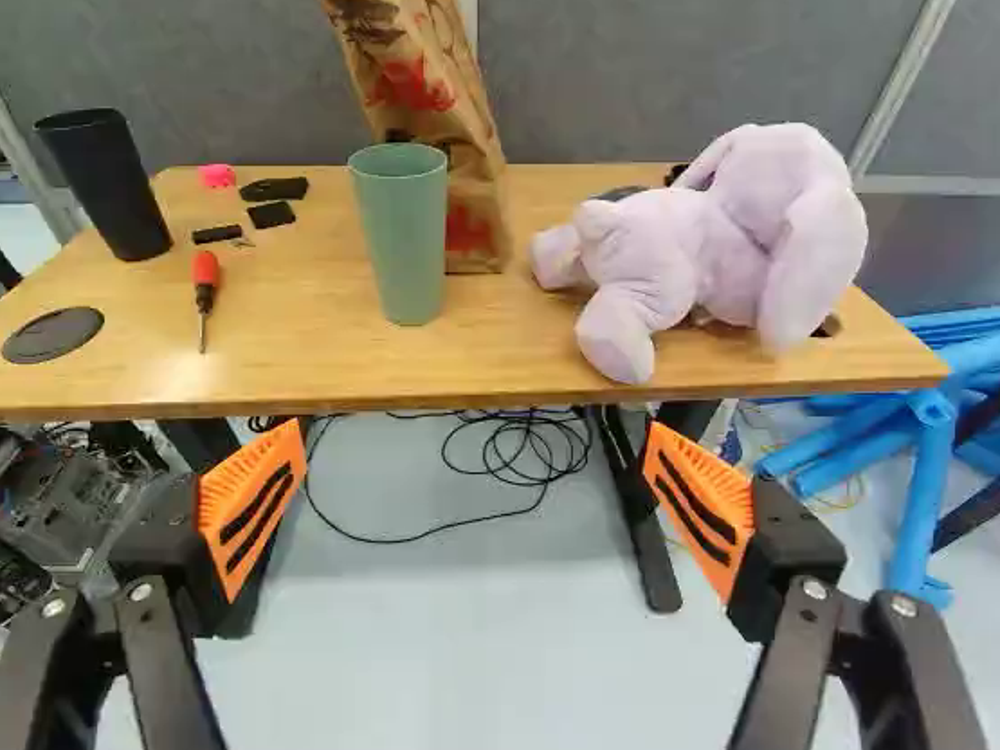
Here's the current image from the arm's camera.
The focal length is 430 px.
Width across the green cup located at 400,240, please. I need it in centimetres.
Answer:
about 8 centimetres
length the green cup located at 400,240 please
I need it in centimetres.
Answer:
about 18 centimetres
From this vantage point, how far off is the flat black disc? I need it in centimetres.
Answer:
about 45 centimetres
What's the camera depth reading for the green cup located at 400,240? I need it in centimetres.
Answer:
about 39 centimetres
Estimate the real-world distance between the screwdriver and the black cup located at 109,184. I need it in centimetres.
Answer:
about 16 centimetres
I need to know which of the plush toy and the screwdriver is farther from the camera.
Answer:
the screwdriver
